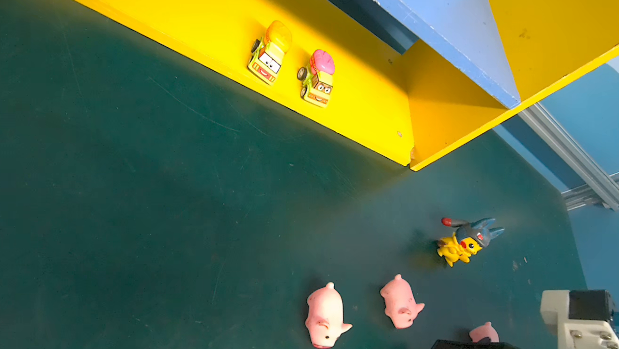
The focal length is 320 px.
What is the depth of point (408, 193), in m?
0.41
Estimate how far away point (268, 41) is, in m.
0.30
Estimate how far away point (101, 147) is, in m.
0.23
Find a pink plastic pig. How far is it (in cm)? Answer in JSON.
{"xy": [324, 324], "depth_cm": 25.5}
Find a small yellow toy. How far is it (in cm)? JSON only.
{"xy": [271, 48], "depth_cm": 29.7}
